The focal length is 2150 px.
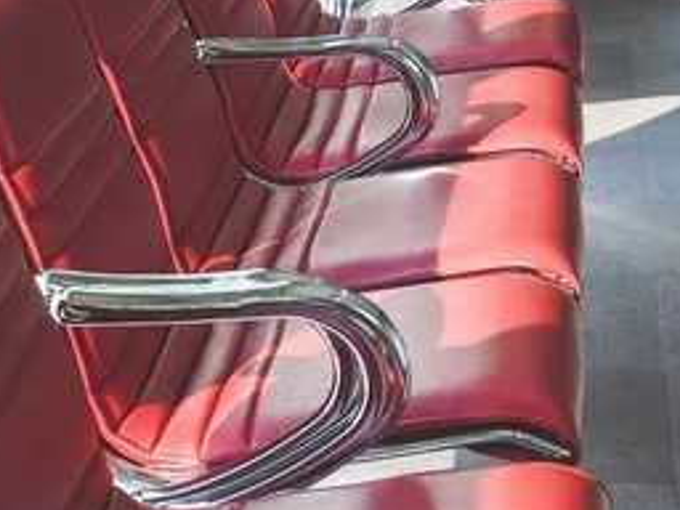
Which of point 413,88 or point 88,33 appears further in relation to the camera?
point 413,88

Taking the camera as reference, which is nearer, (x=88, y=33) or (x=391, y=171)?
(x=88, y=33)

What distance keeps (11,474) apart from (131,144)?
75 centimetres

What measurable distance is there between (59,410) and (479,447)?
57cm

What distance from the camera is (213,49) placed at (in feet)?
9.56

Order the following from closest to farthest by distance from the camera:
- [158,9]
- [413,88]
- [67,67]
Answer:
1. [67,67]
2. [158,9]
3. [413,88]

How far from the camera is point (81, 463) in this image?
196cm

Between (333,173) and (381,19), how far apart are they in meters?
0.98

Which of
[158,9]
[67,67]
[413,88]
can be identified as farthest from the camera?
[413,88]

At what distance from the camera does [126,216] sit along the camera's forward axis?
2367 millimetres

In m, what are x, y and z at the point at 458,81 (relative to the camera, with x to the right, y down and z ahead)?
(0.19, -0.29, 3.53)

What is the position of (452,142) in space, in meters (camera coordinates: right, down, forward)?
(0.17, -0.17, 3.22)

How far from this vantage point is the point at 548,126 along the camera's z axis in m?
3.22

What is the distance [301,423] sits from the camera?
2.23 m

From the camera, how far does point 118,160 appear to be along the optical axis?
237cm

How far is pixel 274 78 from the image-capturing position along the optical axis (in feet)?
10.8

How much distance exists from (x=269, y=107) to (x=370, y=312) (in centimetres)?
116

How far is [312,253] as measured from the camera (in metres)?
2.81

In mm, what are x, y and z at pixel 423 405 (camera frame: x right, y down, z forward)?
(90, 161, 2308)

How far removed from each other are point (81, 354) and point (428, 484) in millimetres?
401

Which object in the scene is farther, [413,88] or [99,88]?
[413,88]

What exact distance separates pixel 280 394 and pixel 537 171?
0.76 meters

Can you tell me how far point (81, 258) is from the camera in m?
2.19
